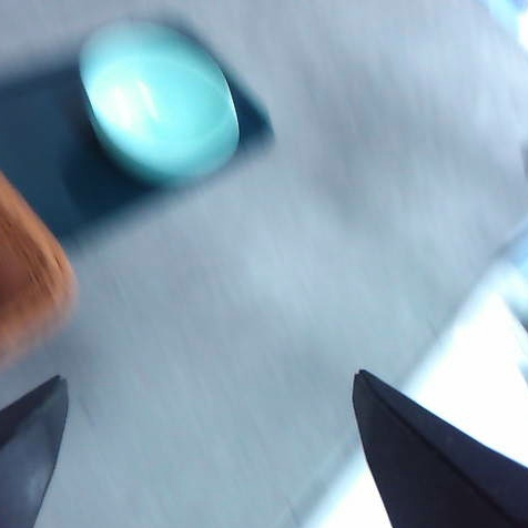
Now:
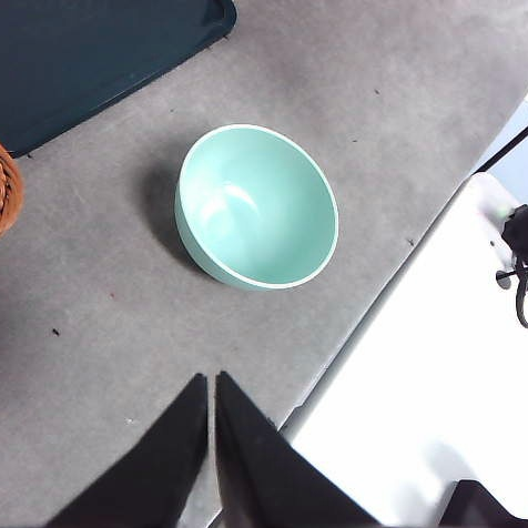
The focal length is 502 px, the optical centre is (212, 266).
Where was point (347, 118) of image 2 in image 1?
[374, 219]
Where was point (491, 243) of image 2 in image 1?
[520, 345]
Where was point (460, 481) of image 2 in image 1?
out of view
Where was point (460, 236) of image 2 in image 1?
[488, 338]
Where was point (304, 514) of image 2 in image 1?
on the gripper
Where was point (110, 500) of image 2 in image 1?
on the gripper
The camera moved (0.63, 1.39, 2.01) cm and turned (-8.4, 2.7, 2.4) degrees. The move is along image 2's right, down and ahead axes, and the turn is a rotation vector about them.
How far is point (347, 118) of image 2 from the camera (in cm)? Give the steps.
Same point in image 1: (374, 219)
Lens distortion: small
Without the rotation = (374, 219) rotated by (8.4, -2.7, -2.4) degrees = (348, 138)
Disparity in y = 138 - 118 = 20 px
Pixels from centre = 138 - 266 = -128 px
Depth = (focal length * move down - pixels from centre * move ahead) / disparity = (502 * 1.39 - (-128) * 2.01) / 20 = (697.78 - (-257.28)) / 20 = 955.06 / 20 = 47.8 cm
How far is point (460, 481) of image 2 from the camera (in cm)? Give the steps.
Same point in image 1: out of view, so can't triangulate
Depth by eye ≈ 39.0 cm
